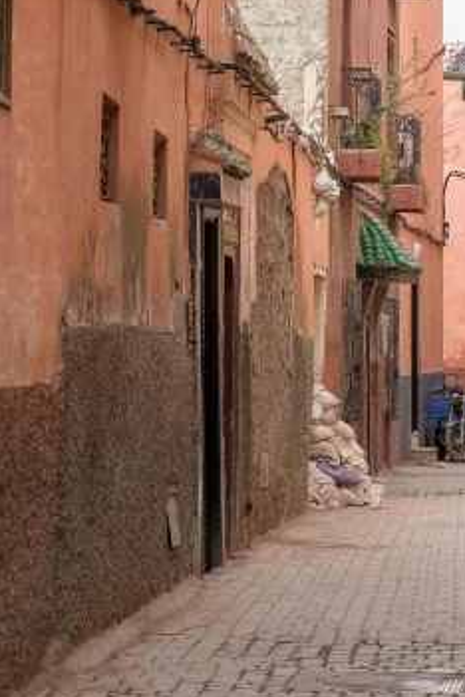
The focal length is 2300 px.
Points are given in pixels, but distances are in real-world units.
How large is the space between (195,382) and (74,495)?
4.46 metres

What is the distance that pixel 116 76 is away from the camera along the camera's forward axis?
42.1 feet

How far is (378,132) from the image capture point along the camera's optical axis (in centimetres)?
2907

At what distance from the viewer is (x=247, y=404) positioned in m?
18.5

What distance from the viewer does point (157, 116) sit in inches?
568

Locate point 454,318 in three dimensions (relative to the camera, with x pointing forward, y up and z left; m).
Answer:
(55.88, 0.72, -5.37)

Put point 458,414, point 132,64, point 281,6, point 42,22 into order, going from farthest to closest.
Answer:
point 458,414 > point 281,6 > point 132,64 > point 42,22

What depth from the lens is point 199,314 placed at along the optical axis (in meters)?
16.2

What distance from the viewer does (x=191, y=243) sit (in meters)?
16.0

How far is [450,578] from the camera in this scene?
16.2 meters

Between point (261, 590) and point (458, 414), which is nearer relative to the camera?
point (261, 590)

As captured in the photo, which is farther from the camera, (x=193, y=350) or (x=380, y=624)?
(x=193, y=350)

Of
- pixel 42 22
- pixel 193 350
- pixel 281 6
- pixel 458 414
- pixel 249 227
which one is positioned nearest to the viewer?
pixel 42 22

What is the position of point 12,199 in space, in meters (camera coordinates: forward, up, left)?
(10.13, 0.65, 0.97)

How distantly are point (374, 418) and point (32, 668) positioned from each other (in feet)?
72.5

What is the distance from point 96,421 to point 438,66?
33.2m

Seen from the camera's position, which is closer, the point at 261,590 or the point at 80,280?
the point at 80,280

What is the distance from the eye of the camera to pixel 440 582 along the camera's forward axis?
1595 cm

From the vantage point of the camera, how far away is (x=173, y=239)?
596 inches

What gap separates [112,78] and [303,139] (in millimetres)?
10279

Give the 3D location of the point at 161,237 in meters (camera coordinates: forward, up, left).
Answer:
(14.62, 0.71, 0.45)

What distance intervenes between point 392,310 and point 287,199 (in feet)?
47.5

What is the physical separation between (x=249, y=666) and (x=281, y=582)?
420 centimetres
